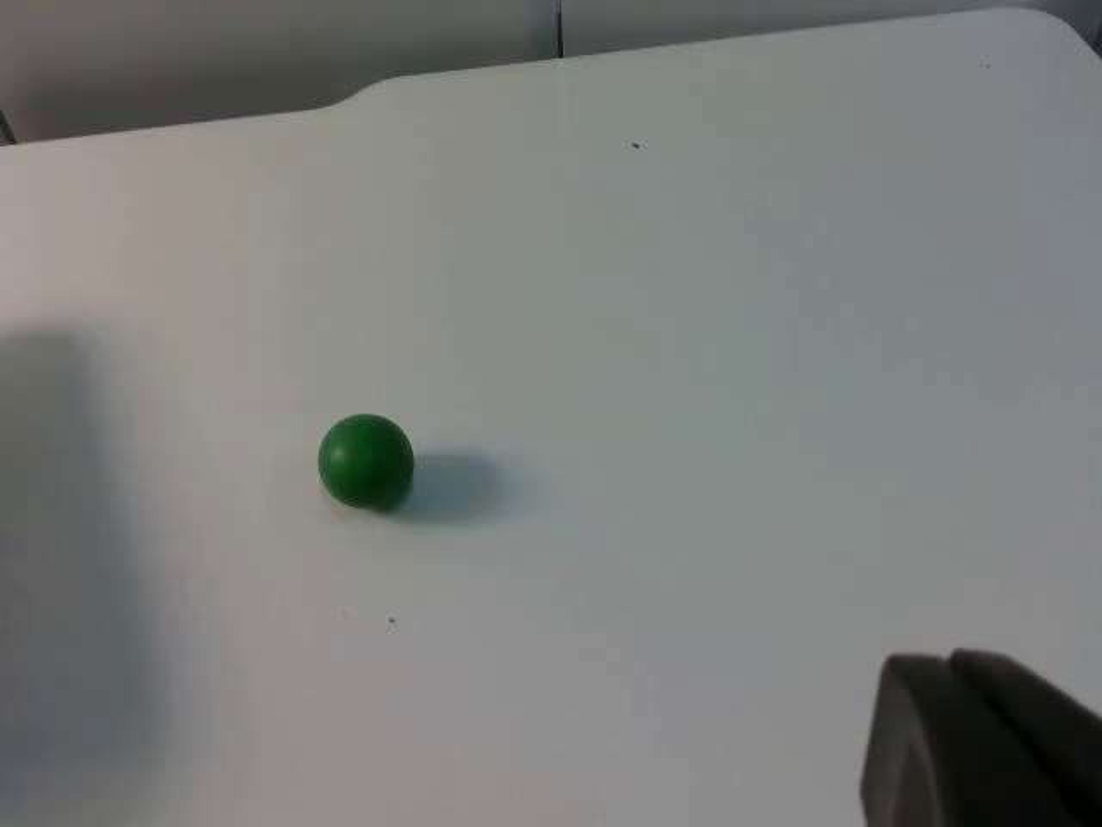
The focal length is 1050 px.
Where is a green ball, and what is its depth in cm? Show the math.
Location: (365, 455)
Opposite edges: (318, 454), (412, 468)
Size in the image = sqrt((412 - 318)^2 + (468 - 454)^2) = 95 px
Physical size ≈ 4.1 cm
Depth = focal length * physical size / size in the image = 1050 * 4.1 / 95 = 45.3 cm
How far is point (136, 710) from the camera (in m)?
0.42
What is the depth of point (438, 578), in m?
0.46
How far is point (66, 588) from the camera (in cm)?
46.4
